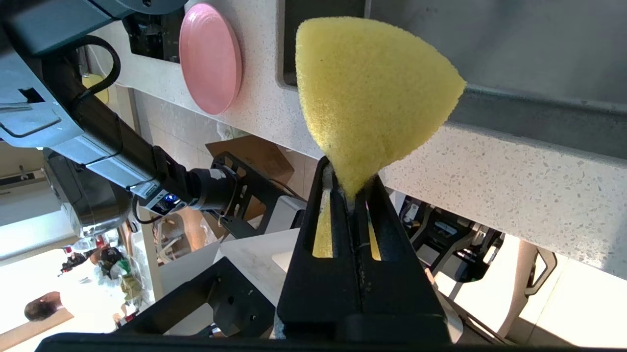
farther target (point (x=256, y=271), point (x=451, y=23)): Point (x=451, y=23).
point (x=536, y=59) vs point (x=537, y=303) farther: Point (x=537, y=303).
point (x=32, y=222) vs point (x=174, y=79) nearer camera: Point (x=174, y=79).
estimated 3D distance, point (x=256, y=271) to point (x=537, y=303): 1.272 m.
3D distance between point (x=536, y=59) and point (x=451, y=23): 0.139 m.
